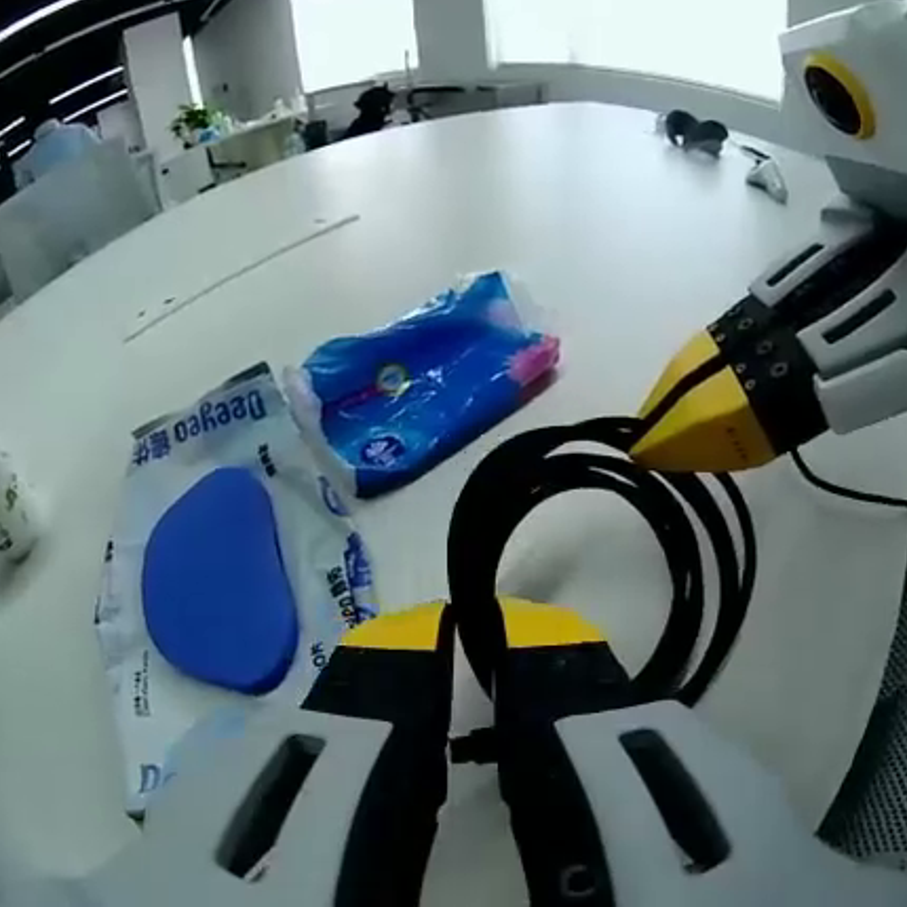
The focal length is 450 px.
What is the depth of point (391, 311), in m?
0.311
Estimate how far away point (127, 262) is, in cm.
52.8
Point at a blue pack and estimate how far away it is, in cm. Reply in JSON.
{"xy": [397, 395], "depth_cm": 22.7}
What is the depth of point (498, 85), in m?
1.893
